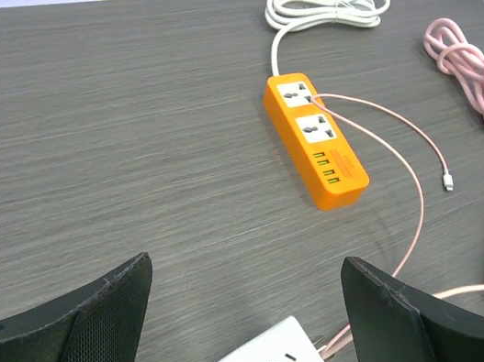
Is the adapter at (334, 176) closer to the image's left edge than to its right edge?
no

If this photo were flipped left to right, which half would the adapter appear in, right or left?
left

